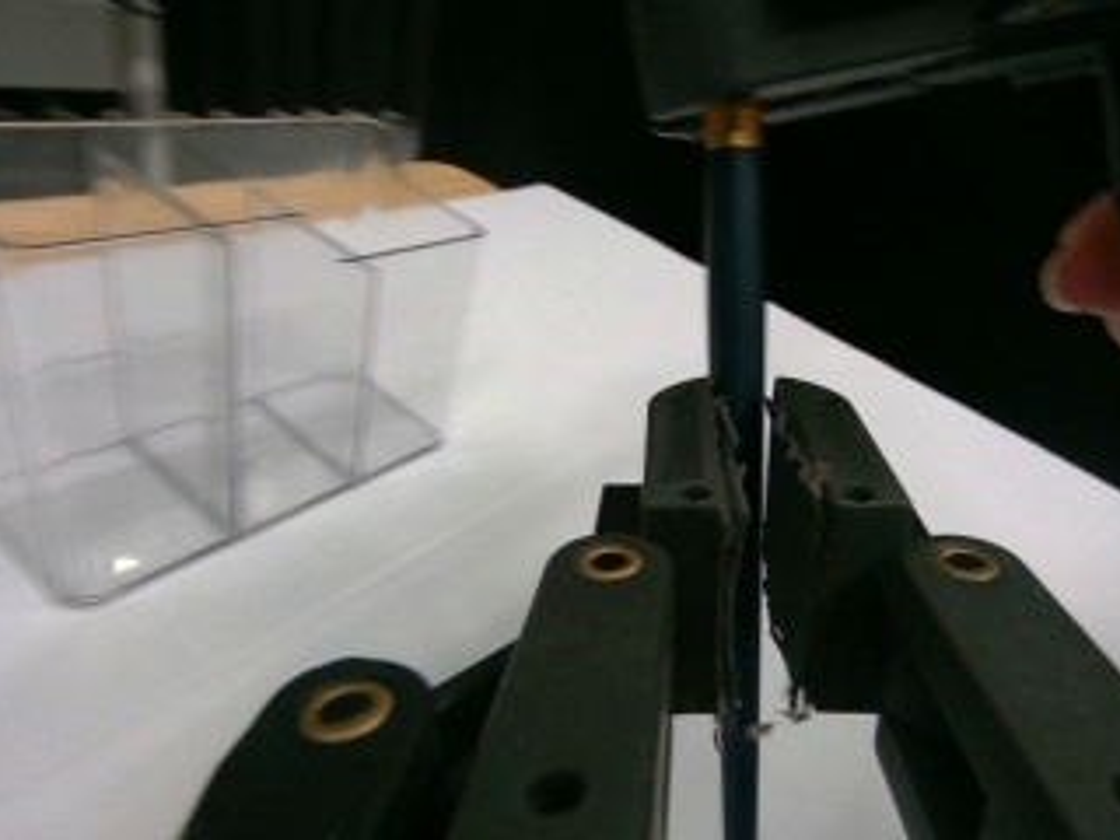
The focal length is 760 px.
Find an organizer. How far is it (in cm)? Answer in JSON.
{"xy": [201, 271], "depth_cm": 17.0}
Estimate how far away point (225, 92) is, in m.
2.030
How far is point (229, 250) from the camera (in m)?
0.173
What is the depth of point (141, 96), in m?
1.415
